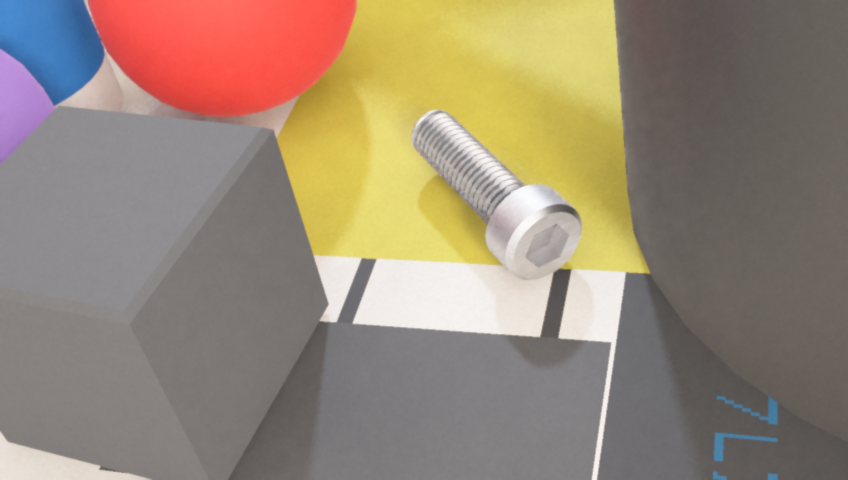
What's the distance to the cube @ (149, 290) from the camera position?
0.163 metres.
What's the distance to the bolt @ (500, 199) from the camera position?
0.218 metres.
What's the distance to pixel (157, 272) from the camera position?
0.165 metres.
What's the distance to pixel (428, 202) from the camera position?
0.244 metres.
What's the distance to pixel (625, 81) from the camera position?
0.196 metres.
